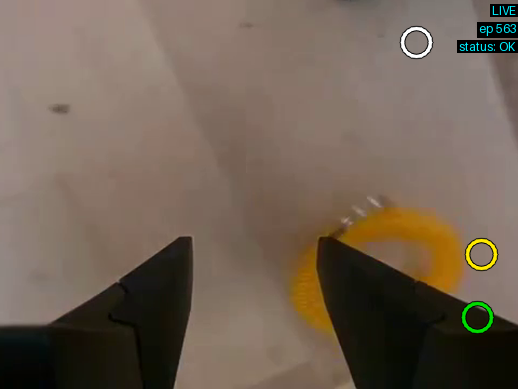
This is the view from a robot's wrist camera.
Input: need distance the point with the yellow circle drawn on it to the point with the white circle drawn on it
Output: 9.0 centimeters
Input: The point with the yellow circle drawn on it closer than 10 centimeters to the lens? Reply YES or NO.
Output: NO
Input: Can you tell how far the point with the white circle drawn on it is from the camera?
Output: 13.1 centimeters
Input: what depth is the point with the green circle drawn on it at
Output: 6.4 centimeters
